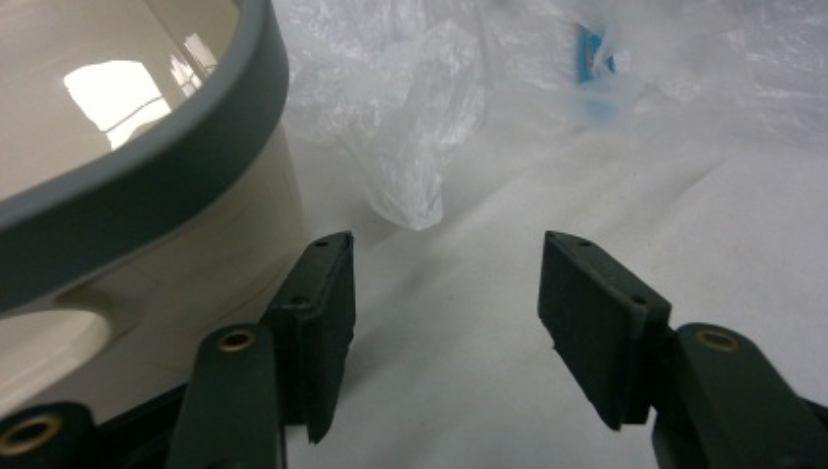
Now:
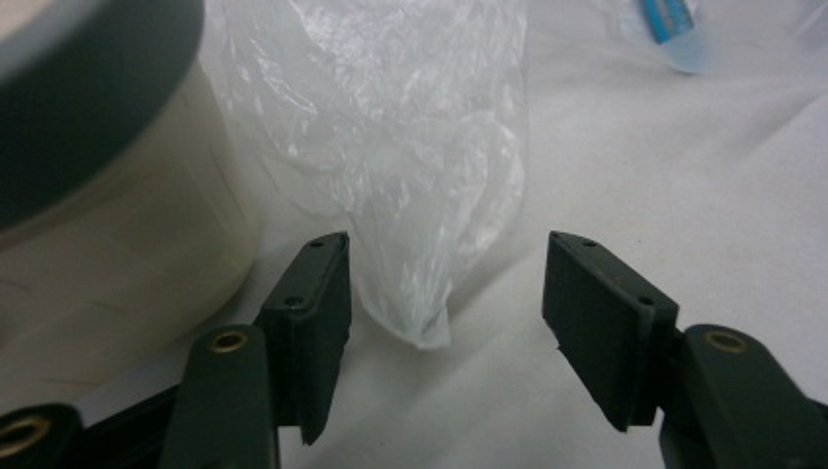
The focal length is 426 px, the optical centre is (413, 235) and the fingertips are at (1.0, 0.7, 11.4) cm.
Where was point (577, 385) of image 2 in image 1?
[571, 385]
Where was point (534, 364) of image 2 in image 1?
[529, 366]
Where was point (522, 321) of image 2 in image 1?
[517, 323]
